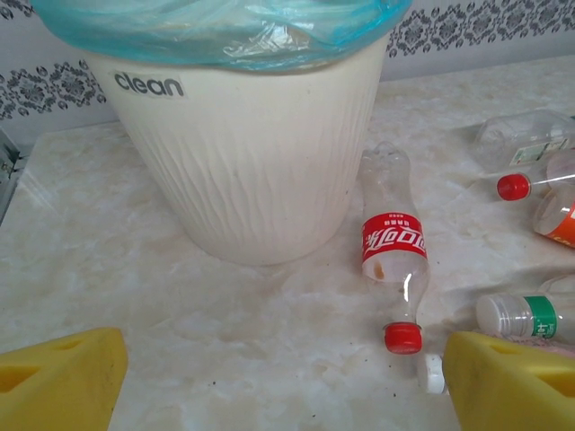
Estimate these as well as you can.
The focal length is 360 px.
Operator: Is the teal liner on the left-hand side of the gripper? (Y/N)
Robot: Y
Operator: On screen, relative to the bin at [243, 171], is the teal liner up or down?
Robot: up
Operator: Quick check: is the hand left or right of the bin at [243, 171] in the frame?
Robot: right
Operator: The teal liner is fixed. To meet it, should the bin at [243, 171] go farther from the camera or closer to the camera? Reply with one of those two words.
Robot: closer
